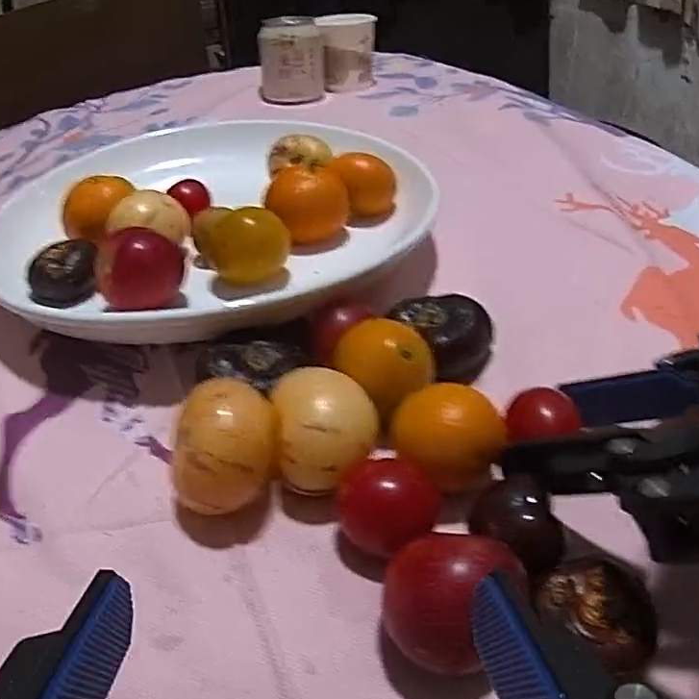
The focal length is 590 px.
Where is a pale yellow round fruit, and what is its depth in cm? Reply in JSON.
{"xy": [226, 425], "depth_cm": 17.6}
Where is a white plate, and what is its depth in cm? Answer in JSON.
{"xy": [226, 156], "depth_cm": 38.8}
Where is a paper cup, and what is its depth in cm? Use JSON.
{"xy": [349, 35], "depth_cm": 51.5}
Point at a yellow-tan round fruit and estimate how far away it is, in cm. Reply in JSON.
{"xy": [146, 208], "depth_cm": 27.2}
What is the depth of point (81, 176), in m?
0.357
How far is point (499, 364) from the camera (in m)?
0.239
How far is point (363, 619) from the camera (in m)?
0.165
